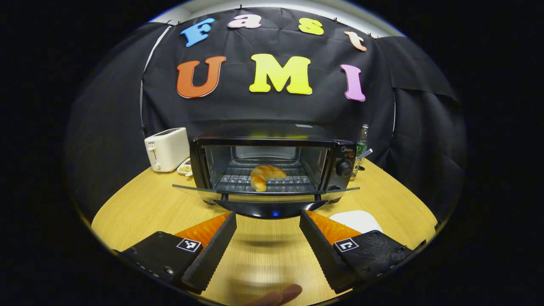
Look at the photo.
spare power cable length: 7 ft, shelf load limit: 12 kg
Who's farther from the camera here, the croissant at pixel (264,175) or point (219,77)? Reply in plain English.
Probably point (219,77).
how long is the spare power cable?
The spare power cable is 7 ft long.
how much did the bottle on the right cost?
I can't tell the bottle's price from a photo.
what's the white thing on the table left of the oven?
a toaster
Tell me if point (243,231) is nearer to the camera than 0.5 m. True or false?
True
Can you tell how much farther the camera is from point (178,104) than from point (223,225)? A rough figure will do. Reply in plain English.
Roughly 0.45 m farther from the camera.
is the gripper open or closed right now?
The gripper is open, with a gap between its two fingers.
